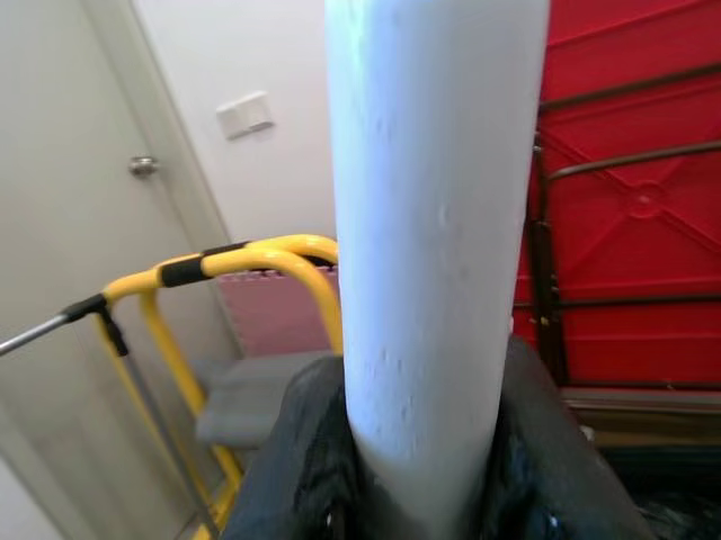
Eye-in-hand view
By my estimate, the pale handle located at (433, 226) is 5.6 centimetres from the camera.
Of the spot at (622, 33) and the spot at (500, 441), the one sitting further away is the spot at (622, 33).
The spot at (667, 218) is farther from the camera than the spot at (473, 385) by 70.8 centimetres.
Seen from the camera, the spot at (269, 251) lies at a depth of 75.4 centimetres.
The camera's distance to the spot at (389, 423) comes out to 6.3 centimetres.
Seen from the camera, the spot at (611, 172) lies at a depth of 76.9 centimetres.
The estimated distance from the pale handle located at (433, 226) to the spot at (611, 172) is 83.6 centimetres.
